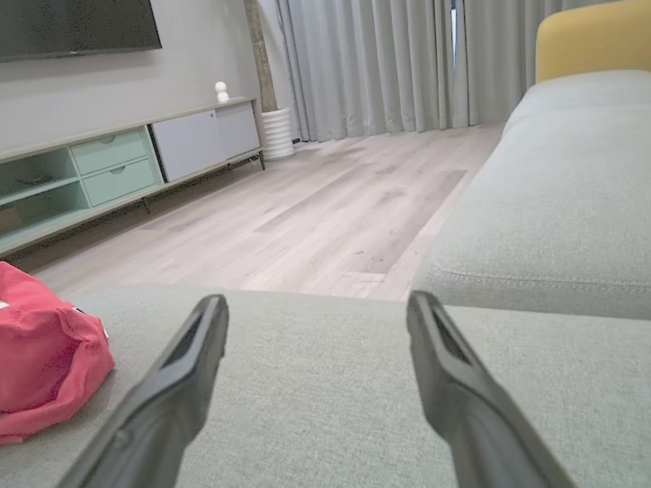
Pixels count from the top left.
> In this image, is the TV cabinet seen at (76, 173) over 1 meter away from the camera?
yep
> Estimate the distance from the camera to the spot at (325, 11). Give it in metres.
3.57 meters
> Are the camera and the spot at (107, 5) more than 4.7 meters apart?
nope
